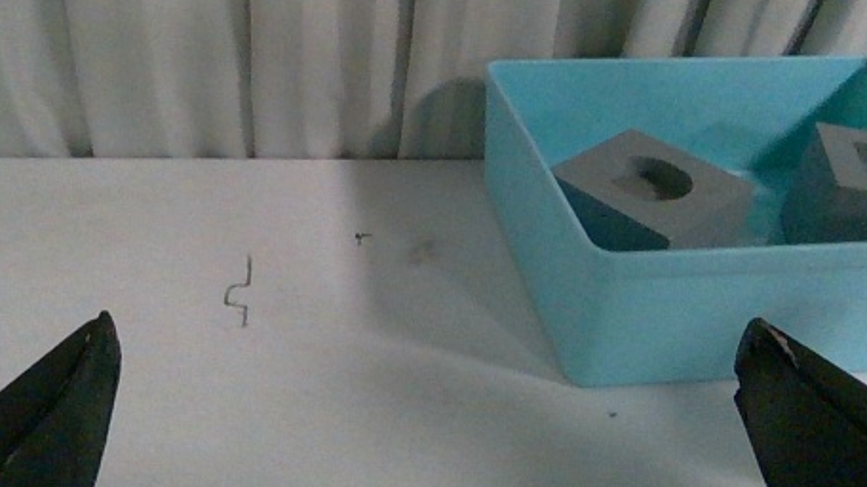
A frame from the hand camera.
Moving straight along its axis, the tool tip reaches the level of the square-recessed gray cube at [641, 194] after 0.317 m.
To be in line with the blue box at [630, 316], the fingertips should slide 0.142 m to the right.
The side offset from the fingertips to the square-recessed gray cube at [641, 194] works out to 0.175 m to the right.
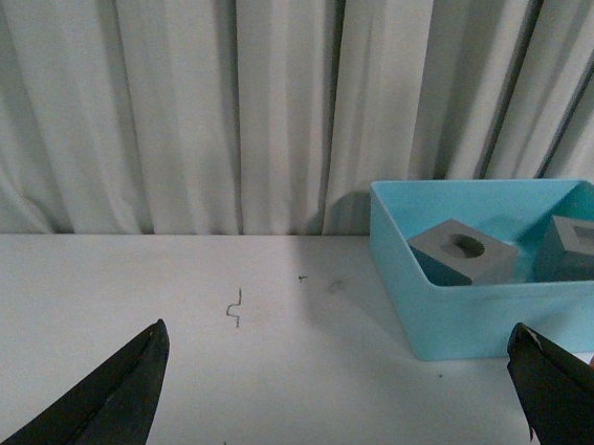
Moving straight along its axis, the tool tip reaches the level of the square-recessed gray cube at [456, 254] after 0.318 m.
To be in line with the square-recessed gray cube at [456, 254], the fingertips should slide 0.176 m to the right.
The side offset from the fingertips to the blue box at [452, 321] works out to 0.143 m to the right.
